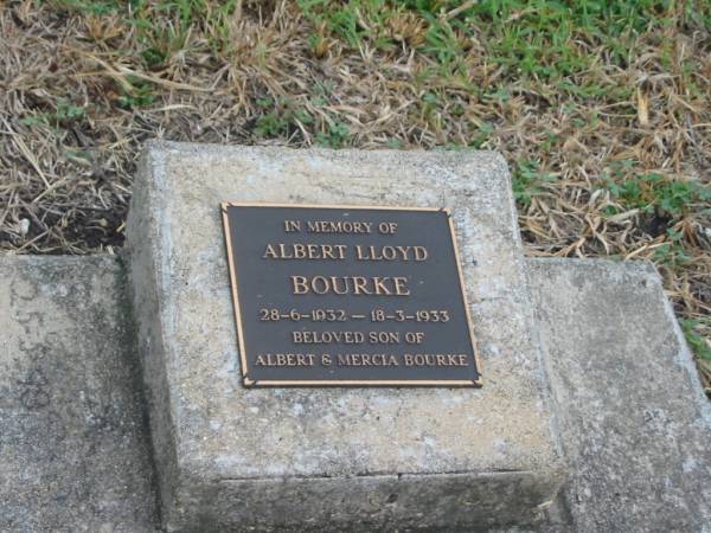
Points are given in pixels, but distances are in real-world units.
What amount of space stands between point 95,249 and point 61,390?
58 cm

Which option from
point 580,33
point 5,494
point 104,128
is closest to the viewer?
point 5,494

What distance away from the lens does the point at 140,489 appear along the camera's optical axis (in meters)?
2.53

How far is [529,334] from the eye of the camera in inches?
107

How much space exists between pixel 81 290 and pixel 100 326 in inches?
4.5

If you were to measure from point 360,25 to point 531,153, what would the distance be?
2.37 ft

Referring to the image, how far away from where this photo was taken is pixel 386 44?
3.79 m

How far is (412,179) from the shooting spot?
2.87 m

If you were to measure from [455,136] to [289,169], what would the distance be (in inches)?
40.2

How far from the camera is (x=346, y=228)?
273cm

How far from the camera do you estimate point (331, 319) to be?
2.60 metres

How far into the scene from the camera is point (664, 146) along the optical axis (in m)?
3.82

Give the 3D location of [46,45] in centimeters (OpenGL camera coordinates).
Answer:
(-96, 68, -347)

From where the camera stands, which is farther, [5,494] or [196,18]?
[196,18]

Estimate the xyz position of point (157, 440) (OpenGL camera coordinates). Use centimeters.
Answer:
(-45, -39, -253)

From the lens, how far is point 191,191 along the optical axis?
8.77 feet

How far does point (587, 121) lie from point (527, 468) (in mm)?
1651

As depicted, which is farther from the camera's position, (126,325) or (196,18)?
(196,18)

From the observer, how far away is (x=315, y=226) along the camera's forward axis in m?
2.71

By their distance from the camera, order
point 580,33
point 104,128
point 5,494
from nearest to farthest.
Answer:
point 5,494 → point 104,128 → point 580,33

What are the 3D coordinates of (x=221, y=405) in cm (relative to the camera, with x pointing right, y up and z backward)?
(-29, -30, -242)

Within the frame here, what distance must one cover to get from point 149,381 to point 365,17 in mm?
1730

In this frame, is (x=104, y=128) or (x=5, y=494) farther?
(x=104, y=128)
